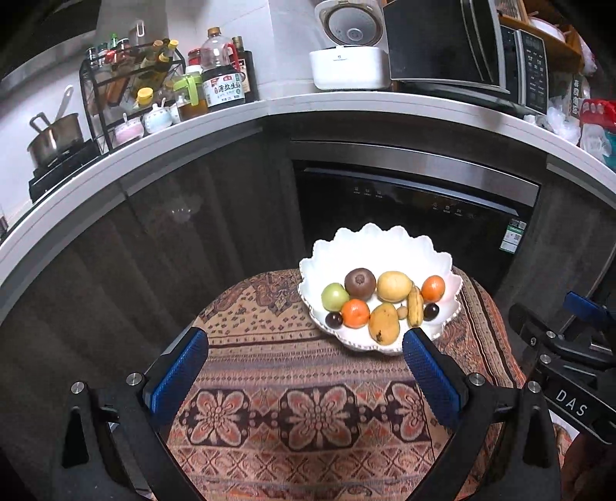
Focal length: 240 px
A string stretched from the bowl near (379, 246) to the patterned cloth near (277, 370) would measure 30.9 cm.
A string stretched from the banana near (415, 308) to the lemon near (394, 286) would measure 5.1 cm.
A string stretched from the mango near (384, 323) to the kiwi near (360, 283) would measure 7.7 cm.
